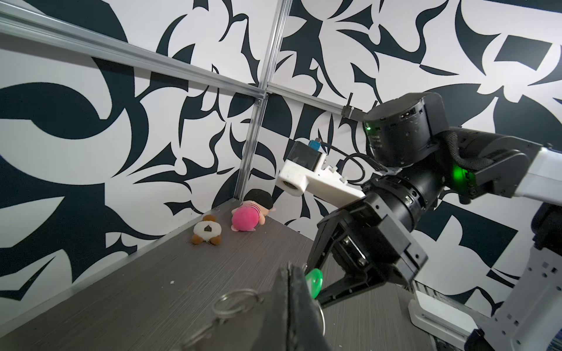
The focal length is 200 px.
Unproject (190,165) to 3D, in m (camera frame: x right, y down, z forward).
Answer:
(-0.289, -0.008, 0.580)

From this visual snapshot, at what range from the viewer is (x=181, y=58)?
1.427 ft

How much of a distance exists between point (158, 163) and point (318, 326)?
532mm

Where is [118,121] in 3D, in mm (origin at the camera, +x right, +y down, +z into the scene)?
(-320, -82, 368)

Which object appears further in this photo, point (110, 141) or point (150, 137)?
point (150, 137)

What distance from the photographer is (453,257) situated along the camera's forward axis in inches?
25.46

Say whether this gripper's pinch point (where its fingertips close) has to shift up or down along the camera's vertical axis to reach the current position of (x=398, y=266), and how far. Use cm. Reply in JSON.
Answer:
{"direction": "down", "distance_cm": 2.1}

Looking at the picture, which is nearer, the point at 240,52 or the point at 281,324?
the point at 281,324

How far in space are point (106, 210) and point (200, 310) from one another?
0.273 meters

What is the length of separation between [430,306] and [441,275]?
7.63 inches

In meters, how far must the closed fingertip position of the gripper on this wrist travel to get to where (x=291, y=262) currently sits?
0.552

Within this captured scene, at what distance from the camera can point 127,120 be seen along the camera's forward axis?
1.254ft

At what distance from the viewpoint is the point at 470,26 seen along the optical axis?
53.6cm

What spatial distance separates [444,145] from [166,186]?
588 mm

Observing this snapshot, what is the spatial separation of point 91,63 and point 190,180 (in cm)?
35.0

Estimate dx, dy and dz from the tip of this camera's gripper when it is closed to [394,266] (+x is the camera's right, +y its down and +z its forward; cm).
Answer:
(8.4, 2.2, 6.0)

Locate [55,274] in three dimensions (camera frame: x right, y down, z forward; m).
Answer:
(-0.423, 0.181, 0.357)

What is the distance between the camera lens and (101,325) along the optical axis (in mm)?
332

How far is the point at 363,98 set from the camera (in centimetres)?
66.3

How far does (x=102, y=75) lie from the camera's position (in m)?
0.323

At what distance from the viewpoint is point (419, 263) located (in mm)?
153

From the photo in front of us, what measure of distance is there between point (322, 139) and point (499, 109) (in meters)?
0.500

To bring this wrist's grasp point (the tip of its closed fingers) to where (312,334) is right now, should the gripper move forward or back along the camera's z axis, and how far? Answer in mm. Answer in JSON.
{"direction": "back", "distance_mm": 34}

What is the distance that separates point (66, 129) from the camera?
30.8 centimetres

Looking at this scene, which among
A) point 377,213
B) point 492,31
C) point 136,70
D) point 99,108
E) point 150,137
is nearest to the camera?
point 377,213

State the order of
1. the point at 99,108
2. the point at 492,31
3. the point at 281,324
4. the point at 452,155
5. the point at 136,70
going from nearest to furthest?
the point at 281,324 → the point at 452,155 → the point at 99,108 → the point at 136,70 → the point at 492,31

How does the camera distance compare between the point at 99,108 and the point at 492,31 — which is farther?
the point at 492,31
